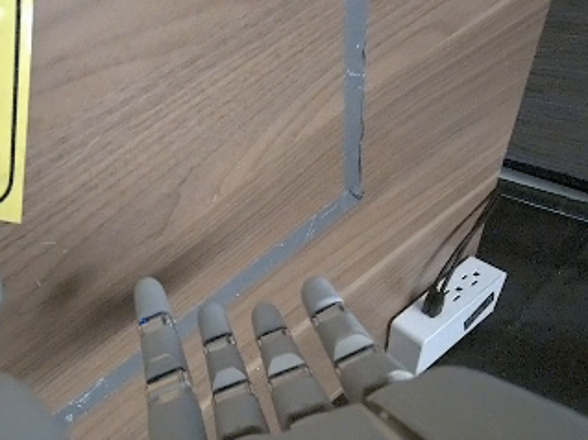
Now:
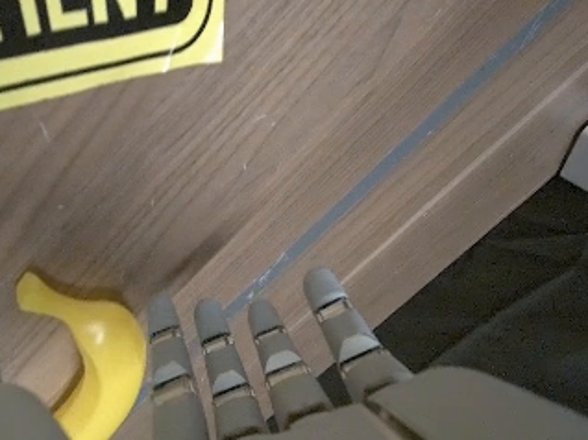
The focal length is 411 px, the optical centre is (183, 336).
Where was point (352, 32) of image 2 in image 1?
[133, 194]
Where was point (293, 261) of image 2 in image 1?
[116, 389]
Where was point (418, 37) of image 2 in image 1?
[202, 213]
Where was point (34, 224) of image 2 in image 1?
out of view
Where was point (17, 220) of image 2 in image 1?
out of view
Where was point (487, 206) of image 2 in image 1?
[322, 372]
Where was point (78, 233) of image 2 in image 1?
out of view
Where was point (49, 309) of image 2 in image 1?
out of view
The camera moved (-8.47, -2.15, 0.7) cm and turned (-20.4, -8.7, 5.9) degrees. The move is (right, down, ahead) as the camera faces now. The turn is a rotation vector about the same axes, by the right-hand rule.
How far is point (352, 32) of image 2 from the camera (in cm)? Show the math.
Same point in image 1: (133, 194)
Lens distortion: small, but non-square pixels can throw off triangulation
Estimated depth ≈ 18.9 cm
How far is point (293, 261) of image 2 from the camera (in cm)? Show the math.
Same point in image 1: (116, 389)
Lens distortion: small, but non-square pixels can throw off triangulation
Estimated depth ≈ 30.0 cm
